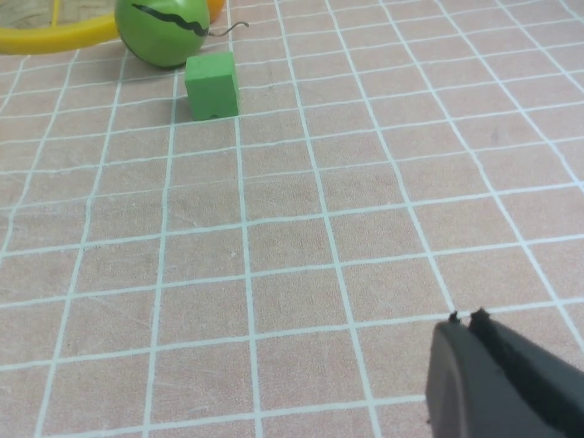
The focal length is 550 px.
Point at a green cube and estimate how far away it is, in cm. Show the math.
Pixel: (211, 85)
Endpoints: (207, 53), (215, 118)
Apparent size = sqrt((215 - 207)^2 + (118 - 53)^2) = 65 px
Actual size ≈ 4.9 cm
Depth = focal length * actual size / apparent size = 550 * 4.9 / 65 = 41.5 cm
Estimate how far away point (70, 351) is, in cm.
27.8
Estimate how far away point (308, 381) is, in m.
0.252
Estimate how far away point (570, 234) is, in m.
0.299
